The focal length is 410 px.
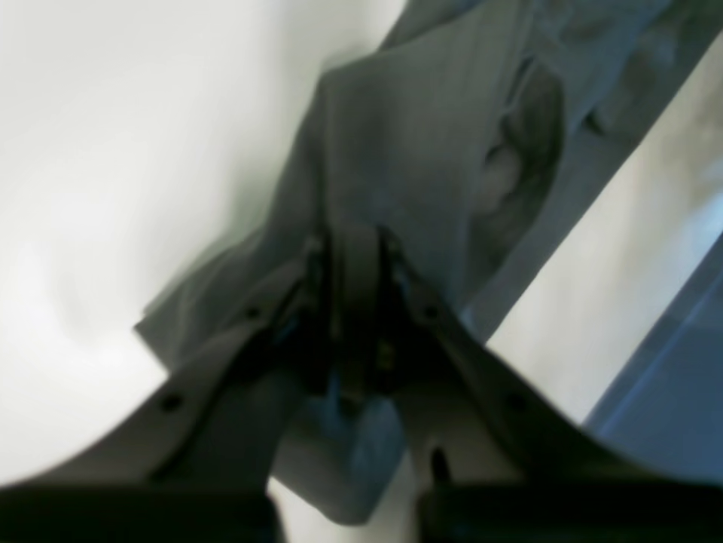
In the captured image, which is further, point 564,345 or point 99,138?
point 564,345

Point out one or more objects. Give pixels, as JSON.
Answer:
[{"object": "T-shirt", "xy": [416, 144]}]

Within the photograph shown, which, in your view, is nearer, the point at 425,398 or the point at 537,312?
the point at 425,398

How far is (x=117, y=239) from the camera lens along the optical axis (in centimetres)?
14.1

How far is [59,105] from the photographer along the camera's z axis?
0.416 ft

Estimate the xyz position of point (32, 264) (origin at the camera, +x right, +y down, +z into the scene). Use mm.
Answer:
(-110, -2, 132)

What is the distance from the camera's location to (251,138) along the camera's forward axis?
15.1 cm

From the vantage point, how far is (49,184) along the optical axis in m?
0.130

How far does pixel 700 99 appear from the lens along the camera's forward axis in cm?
23.8

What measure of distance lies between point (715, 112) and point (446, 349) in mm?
277

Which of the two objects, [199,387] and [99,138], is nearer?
[199,387]

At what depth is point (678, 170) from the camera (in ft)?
0.801

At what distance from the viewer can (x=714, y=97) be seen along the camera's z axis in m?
0.242

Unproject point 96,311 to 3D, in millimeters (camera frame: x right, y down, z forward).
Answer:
(-95, 14, 143)

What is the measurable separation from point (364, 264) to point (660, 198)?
0.226 meters

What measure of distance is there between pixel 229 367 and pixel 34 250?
10.8cm

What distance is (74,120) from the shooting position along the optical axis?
0.129m

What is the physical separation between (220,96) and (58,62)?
1.93 inches
